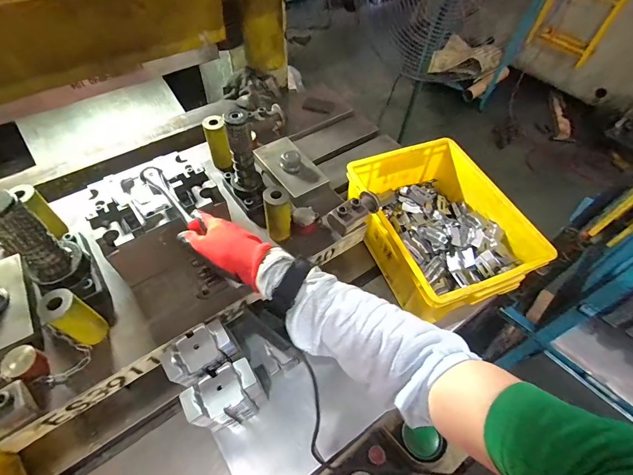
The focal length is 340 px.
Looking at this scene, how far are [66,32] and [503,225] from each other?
2.370 ft

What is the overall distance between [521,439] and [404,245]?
1.267ft

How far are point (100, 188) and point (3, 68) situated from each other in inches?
11.47

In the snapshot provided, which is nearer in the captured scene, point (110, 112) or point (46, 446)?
point (46, 446)

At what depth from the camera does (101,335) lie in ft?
1.56

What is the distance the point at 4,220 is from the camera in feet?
1.31

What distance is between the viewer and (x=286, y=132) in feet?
3.37

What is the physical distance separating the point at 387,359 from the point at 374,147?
728mm

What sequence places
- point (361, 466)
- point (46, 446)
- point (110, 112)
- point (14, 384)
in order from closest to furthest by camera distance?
point (14, 384) < point (46, 446) < point (361, 466) < point (110, 112)

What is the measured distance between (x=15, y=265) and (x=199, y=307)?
28.9 centimetres

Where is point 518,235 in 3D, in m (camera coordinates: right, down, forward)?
(0.386, -0.005, 0.659)

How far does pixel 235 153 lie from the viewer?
55.4cm

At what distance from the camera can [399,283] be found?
676mm

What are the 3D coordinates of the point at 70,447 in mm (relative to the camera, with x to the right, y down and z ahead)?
(-371, 318, 520)

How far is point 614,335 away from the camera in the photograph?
962 millimetres

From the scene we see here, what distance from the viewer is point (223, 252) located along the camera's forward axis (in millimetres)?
392

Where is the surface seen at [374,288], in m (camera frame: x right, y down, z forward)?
(0.121, 0.107, 0.720)

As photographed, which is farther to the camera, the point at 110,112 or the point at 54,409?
the point at 110,112

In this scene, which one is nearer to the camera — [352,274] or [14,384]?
[14,384]

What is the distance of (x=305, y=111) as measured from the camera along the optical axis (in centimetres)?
104.4

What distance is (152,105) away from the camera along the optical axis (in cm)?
114.8

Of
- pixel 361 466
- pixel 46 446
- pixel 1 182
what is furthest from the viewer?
pixel 1 182

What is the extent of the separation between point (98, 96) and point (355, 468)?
129.7cm
